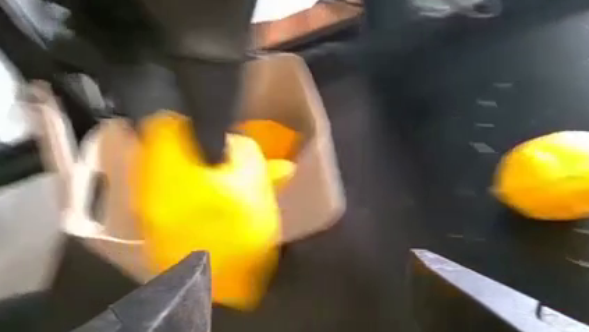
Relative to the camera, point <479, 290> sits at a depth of 8.1 cm.
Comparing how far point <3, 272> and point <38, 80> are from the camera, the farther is point <3, 272>.
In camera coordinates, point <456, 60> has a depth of 43.9 cm.
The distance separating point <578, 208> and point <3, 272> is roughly 195.7 cm.
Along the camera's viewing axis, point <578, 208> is 26.9 cm out.
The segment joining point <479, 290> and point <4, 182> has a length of 59.1 cm.
